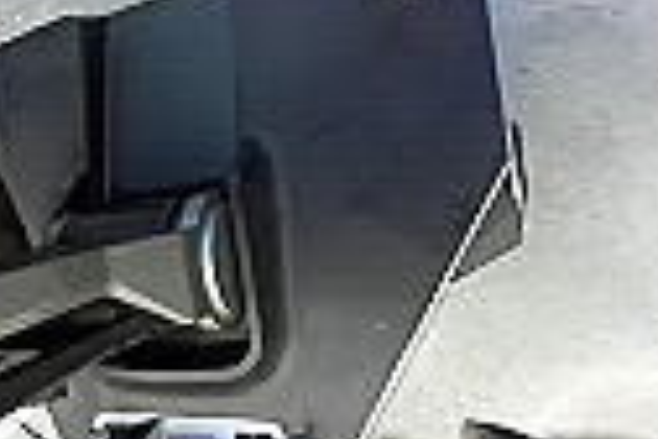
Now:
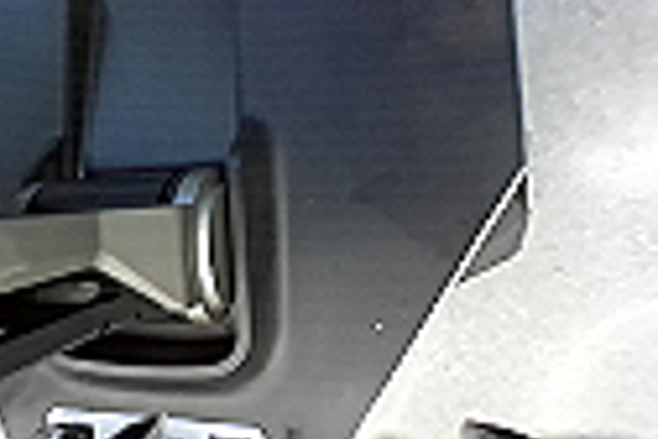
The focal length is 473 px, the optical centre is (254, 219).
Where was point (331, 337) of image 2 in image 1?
[337, 336]
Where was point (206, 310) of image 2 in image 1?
[216, 321]
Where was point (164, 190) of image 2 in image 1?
[170, 217]
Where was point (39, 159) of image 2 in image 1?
[67, 192]
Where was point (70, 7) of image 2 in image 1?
[84, 48]
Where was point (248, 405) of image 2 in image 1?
[266, 402]
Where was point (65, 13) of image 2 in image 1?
[79, 56]
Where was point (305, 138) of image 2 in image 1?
[299, 153]
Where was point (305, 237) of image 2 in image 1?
[306, 245]
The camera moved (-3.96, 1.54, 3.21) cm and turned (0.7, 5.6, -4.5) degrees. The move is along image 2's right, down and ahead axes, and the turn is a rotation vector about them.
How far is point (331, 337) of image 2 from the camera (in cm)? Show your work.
Same point in image 1: (337, 336)
Lens distortion: small
With the camera's turn undone = (337, 336) rotated by (-0.7, -5.6, 4.5) degrees = (281, 345)
Disparity in x = 281 - 331 = -50 px
Pixels from centre = 281 - 254 = 27 px
Depth = (focal length · move right - pixels from centre · move ahead) / disparity = (473 · (-3.96) - 27 · 3.21) / (-50) = (-1873.08 - 86.67) / (-50) = -1959.75 / (-50) = 39.2 cm
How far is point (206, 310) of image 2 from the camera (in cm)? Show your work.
Same point in image 1: (216, 321)
Lens distortion: small
With the camera's turn undone = (216, 321) rotated by (-0.7, -5.6, 4.5) degrees = (161, 323)
Disparity in x = 161 - 206 = -45 px
Pixels from centre = 161 - 254 = -93 px
Depth = (focal length · move right - pixels from centre · move ahead) / disparity = (473 · (-3.96) - (-93) · 3.21) / (-45) = (-1873.08 - (-298.53)) / (-45) = -1574.55 / (-45) = 35.0 cm
